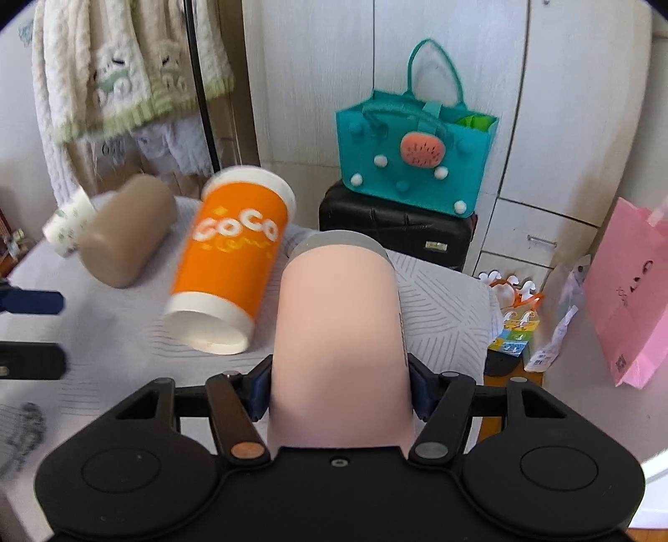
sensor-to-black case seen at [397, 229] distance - 65 cm
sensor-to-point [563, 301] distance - 71 cm
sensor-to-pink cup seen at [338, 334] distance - 11 cm
